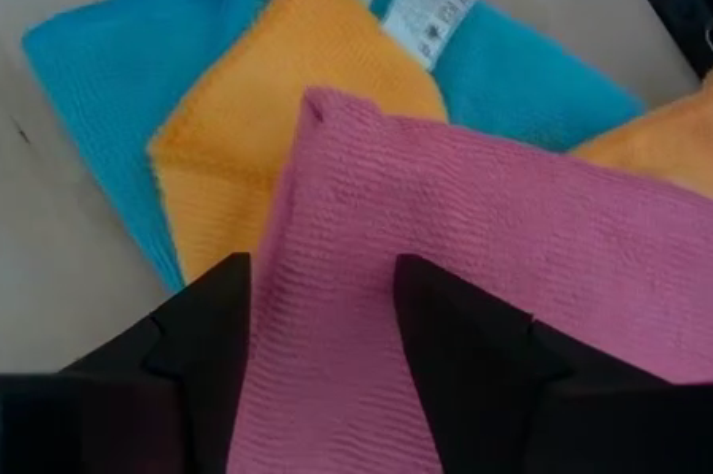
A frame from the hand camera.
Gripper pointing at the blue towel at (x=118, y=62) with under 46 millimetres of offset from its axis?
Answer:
No.
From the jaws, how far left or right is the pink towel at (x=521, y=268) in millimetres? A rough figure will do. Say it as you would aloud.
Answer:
Right: forty-two millimetres.
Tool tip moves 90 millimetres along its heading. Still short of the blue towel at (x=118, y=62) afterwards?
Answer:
No.
